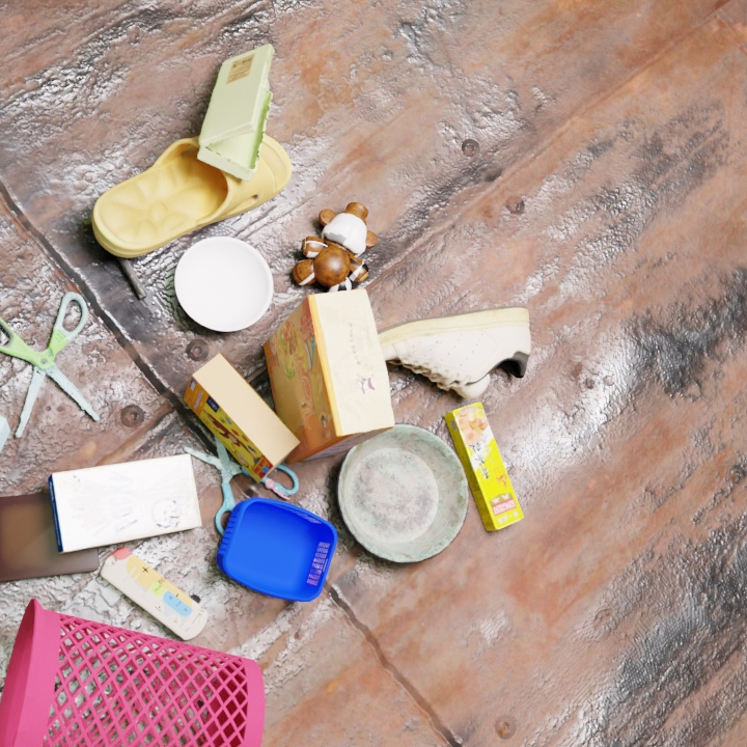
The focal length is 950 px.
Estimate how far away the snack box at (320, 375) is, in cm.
101.1
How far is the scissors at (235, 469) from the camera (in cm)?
105.4
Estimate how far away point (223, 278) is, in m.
1.060
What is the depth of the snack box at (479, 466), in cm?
112.7
